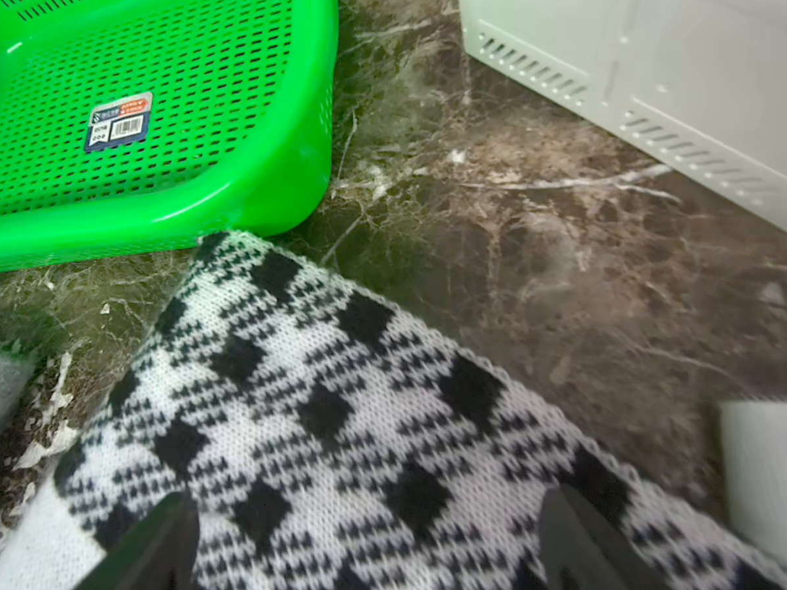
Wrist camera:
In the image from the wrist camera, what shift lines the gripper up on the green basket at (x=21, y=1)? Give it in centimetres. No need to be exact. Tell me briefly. 27 cm to the left and 11 cm up, roughly.
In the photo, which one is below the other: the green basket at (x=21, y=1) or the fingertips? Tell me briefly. The fingertips appear below the green basket at (x=21, y=1) in the photo.
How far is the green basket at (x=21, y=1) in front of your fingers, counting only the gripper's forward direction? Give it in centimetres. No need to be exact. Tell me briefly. 33 cm more.
